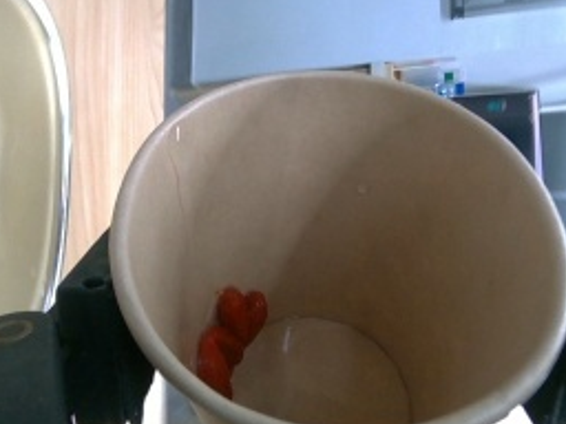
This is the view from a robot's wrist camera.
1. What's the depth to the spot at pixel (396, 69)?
about 1470 mm
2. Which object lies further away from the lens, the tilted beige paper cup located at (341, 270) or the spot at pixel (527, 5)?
the spot at pixel (527, 5)
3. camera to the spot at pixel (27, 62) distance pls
about 158 mm
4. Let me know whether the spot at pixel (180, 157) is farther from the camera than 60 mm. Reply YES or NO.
YES
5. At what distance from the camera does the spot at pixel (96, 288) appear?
about 70 mm
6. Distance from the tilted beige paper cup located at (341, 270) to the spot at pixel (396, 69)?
about 1442 mm
